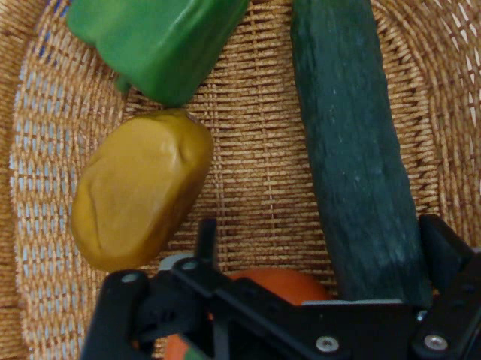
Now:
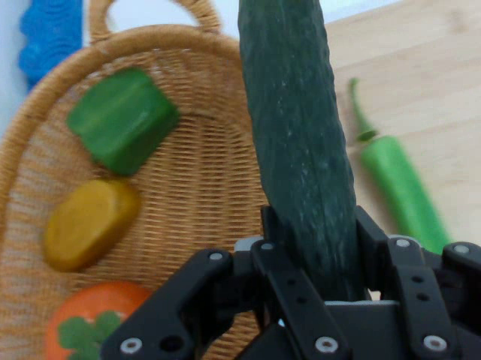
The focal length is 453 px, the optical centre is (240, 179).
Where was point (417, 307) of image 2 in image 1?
on the gripper
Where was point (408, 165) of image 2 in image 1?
out of view
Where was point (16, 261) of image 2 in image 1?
[41, 265]
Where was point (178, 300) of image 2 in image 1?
on the gripper
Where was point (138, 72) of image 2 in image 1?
out of view
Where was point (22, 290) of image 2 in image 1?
[59, 306]
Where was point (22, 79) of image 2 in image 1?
out of view
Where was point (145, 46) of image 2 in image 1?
out of view
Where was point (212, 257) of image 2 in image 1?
on the gripper
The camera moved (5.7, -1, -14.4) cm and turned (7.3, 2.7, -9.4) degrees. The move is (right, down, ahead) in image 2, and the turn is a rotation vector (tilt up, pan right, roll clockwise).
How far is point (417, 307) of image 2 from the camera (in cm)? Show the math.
In image 1: it moves with the camera, so can't triangulate
Estimated depth ≈ 10.4 cm
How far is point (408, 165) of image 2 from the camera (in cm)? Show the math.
In image 1: out of view, so can't triangulate
Estimated depth ≈ 33.3 cm
